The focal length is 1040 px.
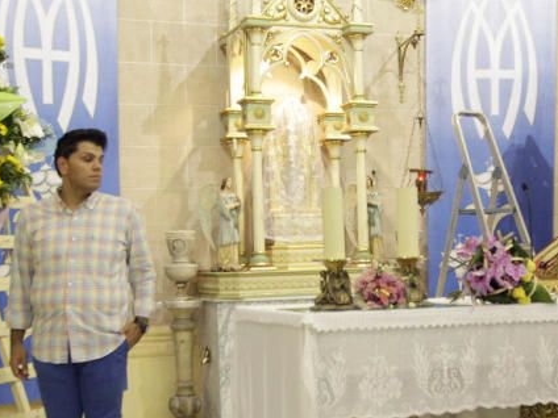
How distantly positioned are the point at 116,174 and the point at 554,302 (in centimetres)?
436

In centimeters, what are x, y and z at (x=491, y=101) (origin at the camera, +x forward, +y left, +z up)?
(859, -176, 89)

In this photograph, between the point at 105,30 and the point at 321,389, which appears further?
the point at 105,30

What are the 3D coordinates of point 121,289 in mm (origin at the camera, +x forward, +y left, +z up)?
(4711, 708, -367)

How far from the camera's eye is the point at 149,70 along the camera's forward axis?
25.9ft

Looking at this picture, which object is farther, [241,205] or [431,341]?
[241,205]

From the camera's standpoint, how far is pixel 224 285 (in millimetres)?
7157

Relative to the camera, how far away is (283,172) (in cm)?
785

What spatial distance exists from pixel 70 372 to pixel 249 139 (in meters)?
3.37

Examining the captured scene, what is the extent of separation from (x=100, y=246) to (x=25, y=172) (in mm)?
1465

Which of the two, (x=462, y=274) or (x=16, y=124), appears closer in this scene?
(x=462, y=274)

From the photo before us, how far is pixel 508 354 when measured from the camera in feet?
12.8

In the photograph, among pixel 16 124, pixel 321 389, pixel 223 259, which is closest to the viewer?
pixel 321 389

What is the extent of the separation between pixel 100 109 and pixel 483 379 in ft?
14.9

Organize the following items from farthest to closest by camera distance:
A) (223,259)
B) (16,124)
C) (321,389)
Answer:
1. (223,259)
2. (16,124)
3. (321,389)

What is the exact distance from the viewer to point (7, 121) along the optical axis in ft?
19.4

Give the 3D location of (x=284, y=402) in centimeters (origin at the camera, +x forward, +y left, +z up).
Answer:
(384, -2, -72)

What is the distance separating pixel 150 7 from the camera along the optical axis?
794 centimetres

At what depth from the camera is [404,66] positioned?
8.53m

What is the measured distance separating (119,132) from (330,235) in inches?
162

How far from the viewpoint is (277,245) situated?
764cm

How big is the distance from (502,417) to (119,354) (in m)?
1.72

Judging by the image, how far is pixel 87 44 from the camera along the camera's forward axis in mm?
7627
